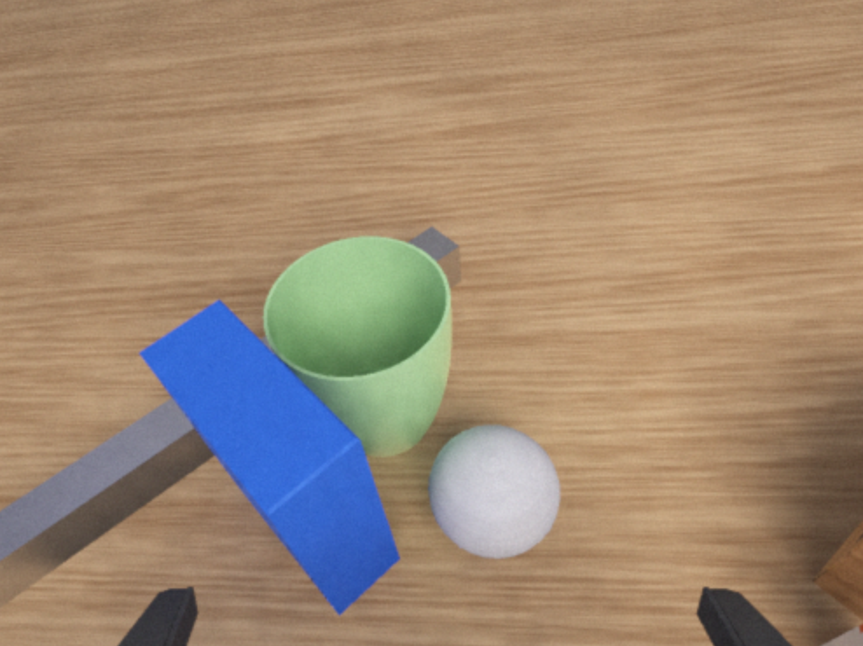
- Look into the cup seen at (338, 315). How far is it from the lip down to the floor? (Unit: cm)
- ~6 centimeters.
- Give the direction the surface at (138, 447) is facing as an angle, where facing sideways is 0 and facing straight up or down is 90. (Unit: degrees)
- ~90°.
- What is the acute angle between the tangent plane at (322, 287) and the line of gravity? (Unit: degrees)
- ~3°.
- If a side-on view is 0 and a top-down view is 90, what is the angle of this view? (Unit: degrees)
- ~51°.
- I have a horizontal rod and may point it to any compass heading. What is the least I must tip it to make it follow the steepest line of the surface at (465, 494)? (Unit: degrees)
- ~37°.
